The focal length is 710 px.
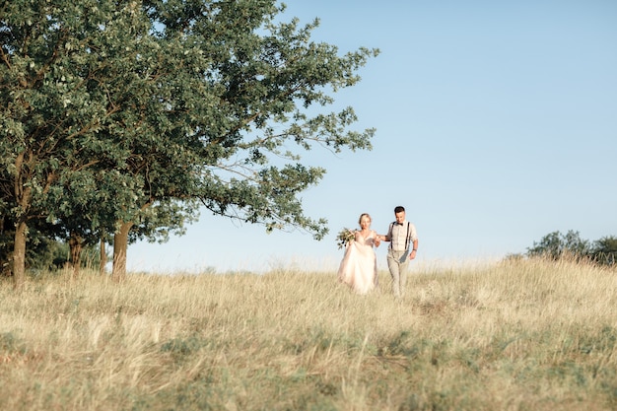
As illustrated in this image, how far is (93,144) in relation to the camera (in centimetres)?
1827

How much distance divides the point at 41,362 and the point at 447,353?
5.38 metres

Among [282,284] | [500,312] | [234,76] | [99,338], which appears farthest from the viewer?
[234,76]

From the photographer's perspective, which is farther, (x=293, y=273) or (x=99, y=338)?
(x=293, y=273)

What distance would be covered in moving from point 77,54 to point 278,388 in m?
12.1

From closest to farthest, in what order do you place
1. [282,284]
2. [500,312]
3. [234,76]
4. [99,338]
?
[99,338]
[500,312]
[282,284]
[234,76]

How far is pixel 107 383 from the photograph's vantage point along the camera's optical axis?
8469mm

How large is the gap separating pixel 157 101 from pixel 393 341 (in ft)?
36.8

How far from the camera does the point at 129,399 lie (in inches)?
320

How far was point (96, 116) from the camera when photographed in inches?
700

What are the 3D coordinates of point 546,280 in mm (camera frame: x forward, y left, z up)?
(21734, -7286, -2293)

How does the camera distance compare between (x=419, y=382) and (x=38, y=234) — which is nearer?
(x=419, y=382)

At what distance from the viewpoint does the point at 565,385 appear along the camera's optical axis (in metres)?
8.71

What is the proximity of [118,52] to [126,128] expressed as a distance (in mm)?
2117

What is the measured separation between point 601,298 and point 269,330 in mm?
11348

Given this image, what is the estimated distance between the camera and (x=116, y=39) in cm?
1773

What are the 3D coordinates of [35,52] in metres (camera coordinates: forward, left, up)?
(18.44, 7.08, 3.97)

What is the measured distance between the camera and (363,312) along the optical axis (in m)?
14.0

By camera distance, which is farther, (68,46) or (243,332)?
(68,46)

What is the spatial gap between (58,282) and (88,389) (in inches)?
469

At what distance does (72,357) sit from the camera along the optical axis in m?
9.52

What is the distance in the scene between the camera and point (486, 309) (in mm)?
16109

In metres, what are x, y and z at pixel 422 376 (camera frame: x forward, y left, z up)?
(8.92, -1.43, -2.14)
